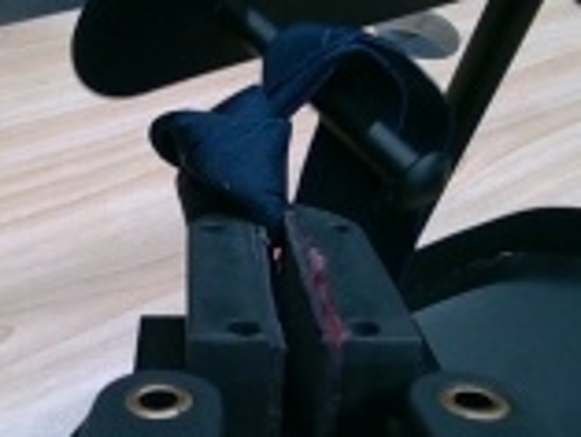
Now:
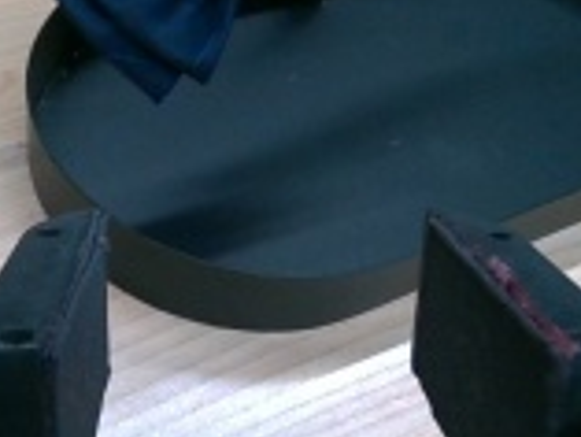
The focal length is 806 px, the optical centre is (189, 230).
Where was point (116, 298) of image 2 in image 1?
out of view
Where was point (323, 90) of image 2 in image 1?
out of view
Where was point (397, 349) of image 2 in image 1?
out of view
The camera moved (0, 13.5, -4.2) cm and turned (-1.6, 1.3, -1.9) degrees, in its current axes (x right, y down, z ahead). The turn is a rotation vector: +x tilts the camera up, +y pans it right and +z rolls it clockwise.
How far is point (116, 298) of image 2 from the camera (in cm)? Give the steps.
Same point in image 1: out of view, so can't triangulate
Depth by eye ≈ 24.6 cm
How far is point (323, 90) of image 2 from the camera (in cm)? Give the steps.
Same point in image 1: out of view, so can't triangulate
Depth by eye ≈ 31.6 cm
